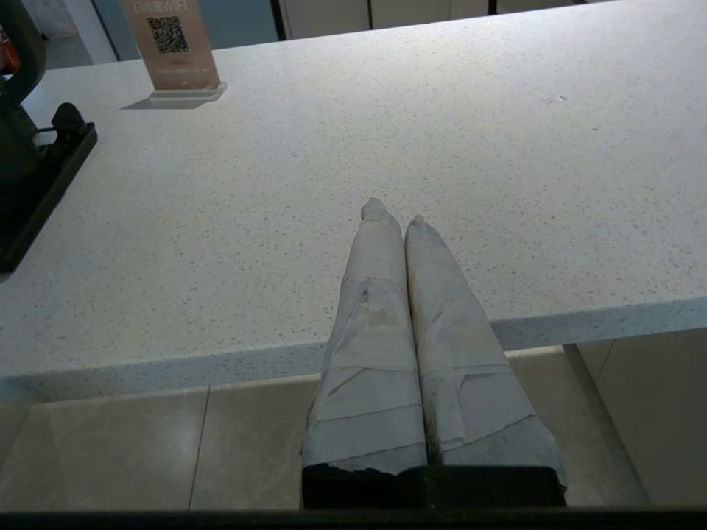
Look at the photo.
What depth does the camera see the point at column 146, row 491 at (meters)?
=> 1.163 m
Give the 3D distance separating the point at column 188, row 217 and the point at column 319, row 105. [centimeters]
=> 22.8 cm
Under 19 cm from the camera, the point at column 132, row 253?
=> No
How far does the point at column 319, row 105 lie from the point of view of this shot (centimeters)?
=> 57.3 cm
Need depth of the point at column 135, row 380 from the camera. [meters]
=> 0.337 m
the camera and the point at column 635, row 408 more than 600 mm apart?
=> Yes
